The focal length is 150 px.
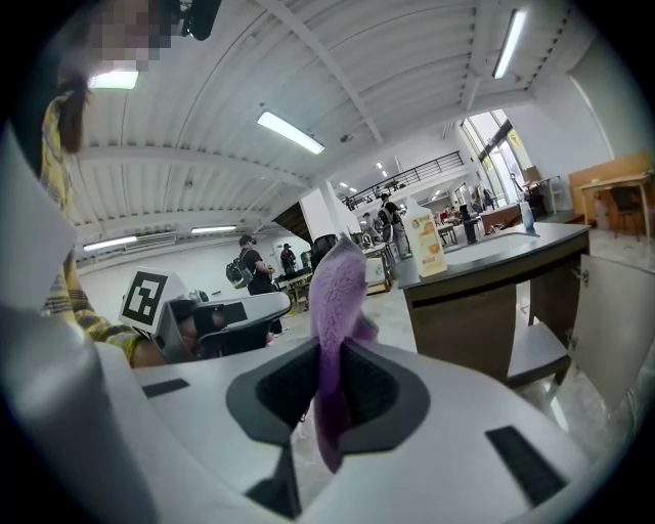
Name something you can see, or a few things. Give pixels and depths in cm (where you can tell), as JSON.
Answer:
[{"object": "cabinet", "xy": [482, 317]}, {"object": "cloth", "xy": [336, 308], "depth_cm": 10.6}]

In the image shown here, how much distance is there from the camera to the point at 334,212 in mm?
3415

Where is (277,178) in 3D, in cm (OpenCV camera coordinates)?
(-106.9, -165.2, 276.1)

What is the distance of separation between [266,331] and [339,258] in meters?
0.137

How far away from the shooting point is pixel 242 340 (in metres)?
0.154

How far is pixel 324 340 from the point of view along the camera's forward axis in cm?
10.2

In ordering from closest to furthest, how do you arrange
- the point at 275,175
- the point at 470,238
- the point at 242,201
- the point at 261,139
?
the point at 470,238 < the point at 261,139 < the point at 275,175 < the point at 242,201

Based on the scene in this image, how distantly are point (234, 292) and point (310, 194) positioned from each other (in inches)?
148.62

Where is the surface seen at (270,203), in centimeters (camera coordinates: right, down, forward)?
(-173.8, -167.2, 407.8)

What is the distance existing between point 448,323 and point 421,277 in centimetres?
19.5

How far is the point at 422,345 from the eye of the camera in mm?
503

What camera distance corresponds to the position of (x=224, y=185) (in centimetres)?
249.7

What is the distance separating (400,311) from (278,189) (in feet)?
12.128

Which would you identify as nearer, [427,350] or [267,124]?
[427,350]

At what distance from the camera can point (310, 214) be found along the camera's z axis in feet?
13.371

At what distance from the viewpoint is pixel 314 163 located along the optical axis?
9.853 feet

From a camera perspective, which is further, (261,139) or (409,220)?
(261,139)

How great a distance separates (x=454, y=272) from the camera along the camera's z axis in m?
0.414
